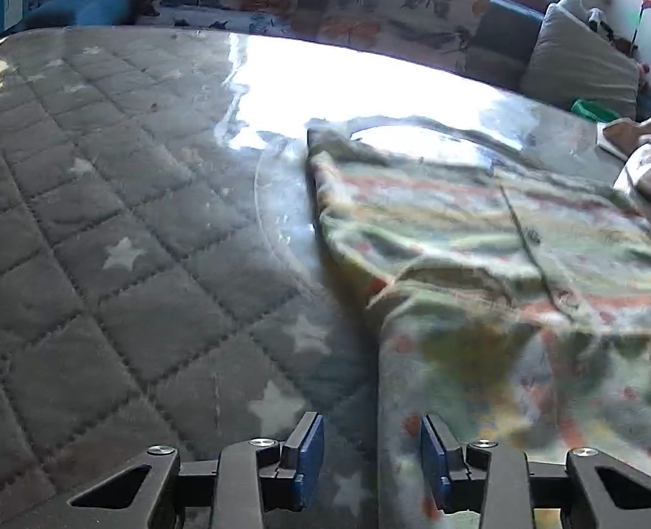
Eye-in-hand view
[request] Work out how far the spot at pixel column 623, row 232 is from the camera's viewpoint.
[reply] Approximately 36.1 centimeters.
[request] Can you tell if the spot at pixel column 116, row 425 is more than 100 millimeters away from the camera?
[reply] yes
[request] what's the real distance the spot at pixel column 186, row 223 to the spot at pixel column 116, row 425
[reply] Somewhere around 12.7 centimeters.
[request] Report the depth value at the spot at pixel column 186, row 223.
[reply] Around 25.5 centimeters.
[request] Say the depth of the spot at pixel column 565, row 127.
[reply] 56.4 centimeters or so.
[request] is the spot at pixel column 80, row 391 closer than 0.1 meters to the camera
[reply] no
